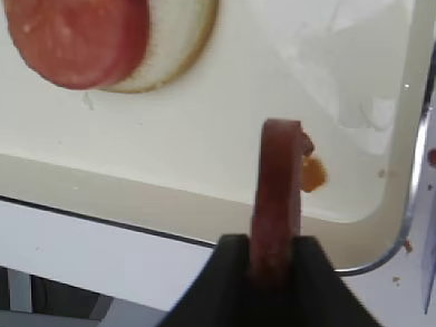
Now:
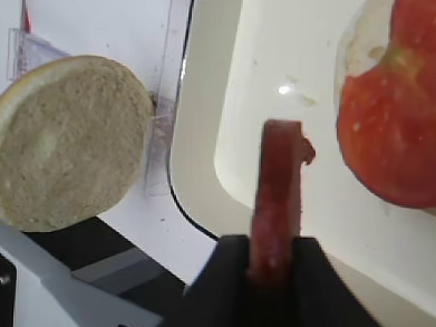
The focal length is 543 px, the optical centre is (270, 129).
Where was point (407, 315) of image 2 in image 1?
[131, 189]
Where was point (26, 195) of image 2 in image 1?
out of view
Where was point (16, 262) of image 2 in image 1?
out of view
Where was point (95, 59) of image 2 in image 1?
out of view
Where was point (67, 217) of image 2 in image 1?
out of view
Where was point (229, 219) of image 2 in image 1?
out of view
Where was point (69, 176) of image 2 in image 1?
out of view
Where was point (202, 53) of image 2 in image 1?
out of view
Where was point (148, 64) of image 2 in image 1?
out of view
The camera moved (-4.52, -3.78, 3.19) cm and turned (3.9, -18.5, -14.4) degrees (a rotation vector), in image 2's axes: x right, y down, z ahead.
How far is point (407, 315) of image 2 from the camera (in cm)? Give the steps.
Same point in image 1: (131, 189)
Lens distortion: small
With the camera's turn undone = (131, 189) rotated by (-3.9, 18.5, 14.4) degrees = (292, 210)
Disparity in x = 292 - 407 = -115 px
Pixels from centre = 292 - 270 = 22 px
Depth = (focal length * move right - pixels from centre * move ahead) / disparity = (543 * (-4.52) - 22 * 3.19) / (-115) = (-2454.36 - 70.18) / (-115) = -2524.54 / (-115) = 22.0 cm
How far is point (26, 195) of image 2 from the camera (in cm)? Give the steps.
Same point in image 1: out of view, so can't triangulate
Estimated depth ~ 26.1 cm
